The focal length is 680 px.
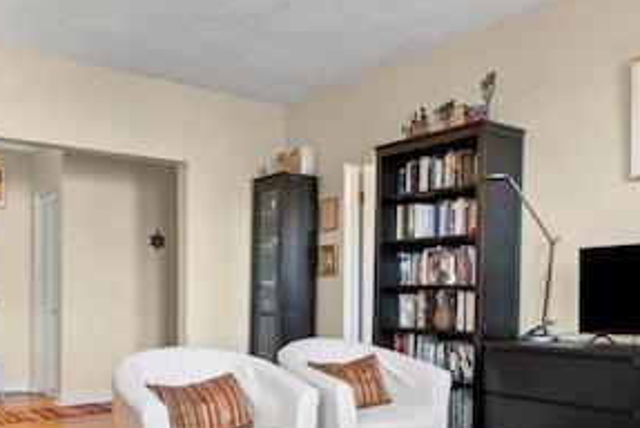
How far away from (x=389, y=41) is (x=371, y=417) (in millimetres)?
2585

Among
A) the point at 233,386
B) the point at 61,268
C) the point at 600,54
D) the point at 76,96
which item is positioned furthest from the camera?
the point at 61,268

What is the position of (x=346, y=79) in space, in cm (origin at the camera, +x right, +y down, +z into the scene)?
(21, -103, 550)

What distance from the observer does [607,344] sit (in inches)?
129

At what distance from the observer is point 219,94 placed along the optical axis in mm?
5843

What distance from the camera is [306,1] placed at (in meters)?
4.11

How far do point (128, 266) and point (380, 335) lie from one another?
3.42 metres

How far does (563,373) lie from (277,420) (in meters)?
1.40

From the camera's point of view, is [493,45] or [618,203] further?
[493,45]

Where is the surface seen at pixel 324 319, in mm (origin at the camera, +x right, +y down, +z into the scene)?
(37, 871, 5447)

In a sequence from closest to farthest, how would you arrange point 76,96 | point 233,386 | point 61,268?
point 233,386
point 76,96
point 61,268

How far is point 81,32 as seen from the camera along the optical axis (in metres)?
4.55

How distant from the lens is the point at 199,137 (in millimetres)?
5711

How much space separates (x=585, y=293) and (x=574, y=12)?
158cm

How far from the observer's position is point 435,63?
479 cm

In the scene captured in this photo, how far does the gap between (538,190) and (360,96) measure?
1.86 m

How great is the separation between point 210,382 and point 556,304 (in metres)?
2.01

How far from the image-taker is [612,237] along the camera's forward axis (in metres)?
3.61

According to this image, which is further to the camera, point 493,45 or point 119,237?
point 119,237

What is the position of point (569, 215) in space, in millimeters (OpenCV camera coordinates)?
(1398, 20, 3826)

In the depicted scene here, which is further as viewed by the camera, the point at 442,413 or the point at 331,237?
the point at 331,237

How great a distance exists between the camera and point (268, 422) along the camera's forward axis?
9.91ft

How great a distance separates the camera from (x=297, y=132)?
6036mm
